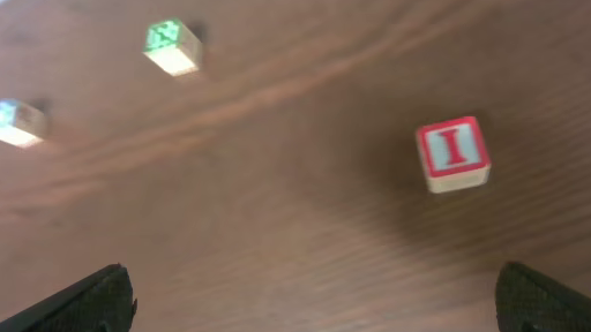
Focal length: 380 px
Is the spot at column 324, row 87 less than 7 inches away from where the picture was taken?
no
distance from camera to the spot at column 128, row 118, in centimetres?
Roughly 33.0 centimetres.
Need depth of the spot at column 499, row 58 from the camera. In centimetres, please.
Roughly 22.7 centimetres from the viewpoint.
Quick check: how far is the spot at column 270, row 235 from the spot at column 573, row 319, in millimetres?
Around 189 millimetres, point to point.
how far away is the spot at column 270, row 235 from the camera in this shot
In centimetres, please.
24.4 centimetres, roughly.
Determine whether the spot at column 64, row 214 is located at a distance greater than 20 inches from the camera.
no
